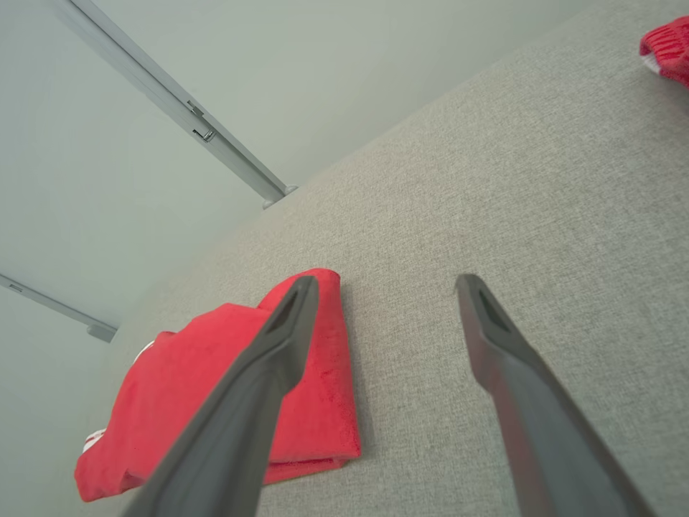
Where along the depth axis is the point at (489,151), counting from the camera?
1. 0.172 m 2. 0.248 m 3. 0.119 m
2
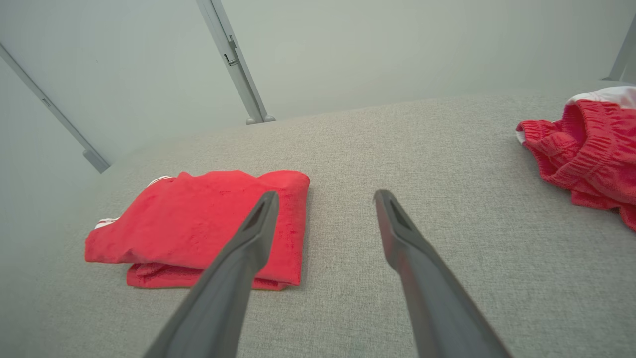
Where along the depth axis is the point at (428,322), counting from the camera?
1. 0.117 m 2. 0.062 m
2
